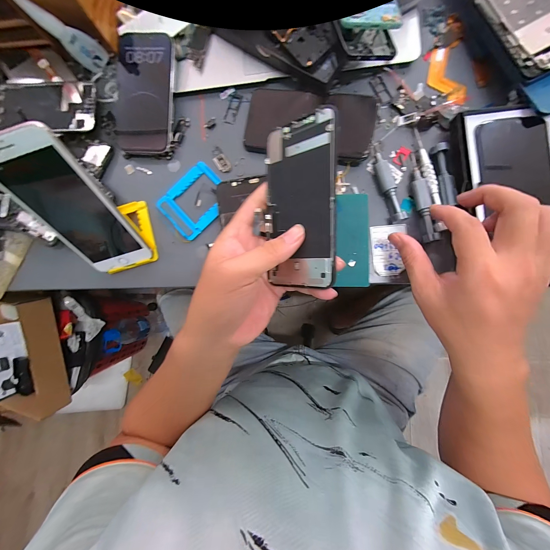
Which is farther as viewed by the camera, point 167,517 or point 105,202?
point 105,202

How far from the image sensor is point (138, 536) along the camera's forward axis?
0.166 meters

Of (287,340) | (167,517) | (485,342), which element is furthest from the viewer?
(287,340)

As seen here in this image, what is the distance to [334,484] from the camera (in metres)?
0.208

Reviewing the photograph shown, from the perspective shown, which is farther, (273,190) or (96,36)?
(96,36)

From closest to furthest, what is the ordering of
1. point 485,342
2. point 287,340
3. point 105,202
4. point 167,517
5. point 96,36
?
1. point 167,517
2. point 485,342
3. point 105,202
4. point 96,36
5. point 287,340

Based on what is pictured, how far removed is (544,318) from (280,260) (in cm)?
123.3

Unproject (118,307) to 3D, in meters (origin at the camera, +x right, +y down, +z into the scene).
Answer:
(-0.654, 0.134, 1.001)

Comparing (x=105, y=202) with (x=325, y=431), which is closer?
(x=105, y=202)

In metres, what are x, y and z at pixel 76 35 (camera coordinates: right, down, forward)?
(-0.246, -0.298, 0.298)

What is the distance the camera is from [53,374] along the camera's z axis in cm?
61.8

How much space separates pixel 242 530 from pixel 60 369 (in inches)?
28.25

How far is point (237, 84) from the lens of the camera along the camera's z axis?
0.312 metres

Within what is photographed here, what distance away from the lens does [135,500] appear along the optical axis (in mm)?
190

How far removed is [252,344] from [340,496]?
0.384m

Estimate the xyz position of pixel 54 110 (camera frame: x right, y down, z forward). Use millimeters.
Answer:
(-285, -212, 310)

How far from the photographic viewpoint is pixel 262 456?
0.228 m

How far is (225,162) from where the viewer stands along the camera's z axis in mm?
310

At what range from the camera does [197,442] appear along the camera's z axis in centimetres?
25.1

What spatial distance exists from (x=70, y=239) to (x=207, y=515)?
0.974 ft

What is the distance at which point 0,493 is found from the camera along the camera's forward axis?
3.572ft

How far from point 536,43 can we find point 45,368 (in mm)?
1027

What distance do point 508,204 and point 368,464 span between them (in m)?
0.259
